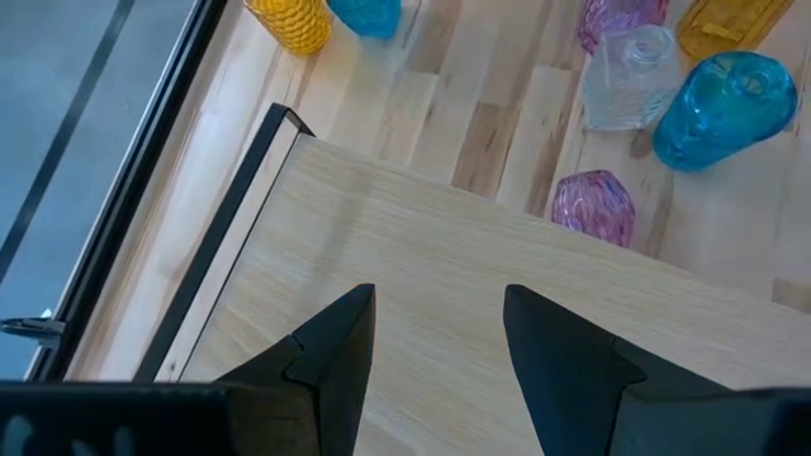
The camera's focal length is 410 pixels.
Lining my fingers up with the amber-yellow vase seen at column 294, row 19 takes a sideways move of 121 mm left.
According to the wrist camera, the amber-yellow vase seen at column 294, row 19 sits relative to the claw's center line at 113 mm up.
The along-axis distance from the fingertips to the amber-yellow vase seen at column 294, row 19 works out to 345 mm.
